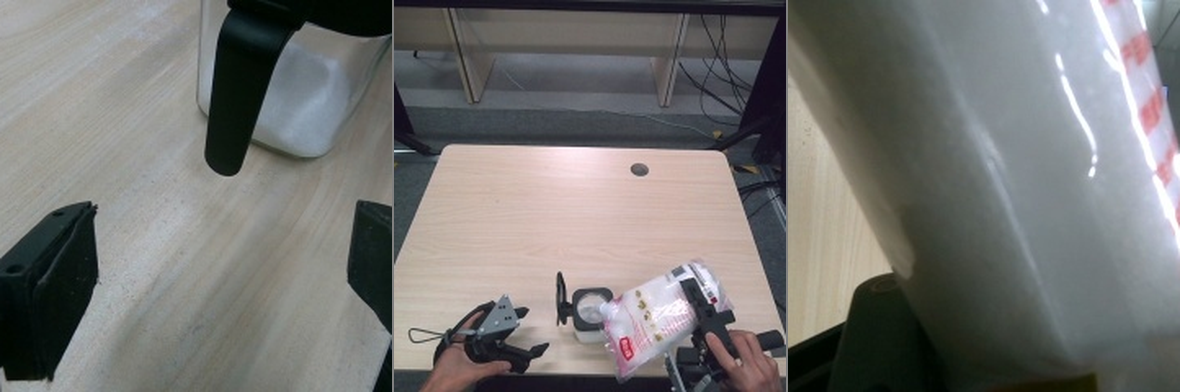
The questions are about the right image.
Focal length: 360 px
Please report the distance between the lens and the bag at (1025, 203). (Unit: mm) approximately 54 mm
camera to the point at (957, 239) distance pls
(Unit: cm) approximately 5.7 cm
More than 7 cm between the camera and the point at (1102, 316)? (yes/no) no
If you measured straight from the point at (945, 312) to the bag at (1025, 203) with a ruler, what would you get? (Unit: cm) approximately 2.4 cm
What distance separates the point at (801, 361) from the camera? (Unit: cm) approximately 7.3 cm
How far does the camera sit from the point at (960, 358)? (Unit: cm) approximately 6.5 cm
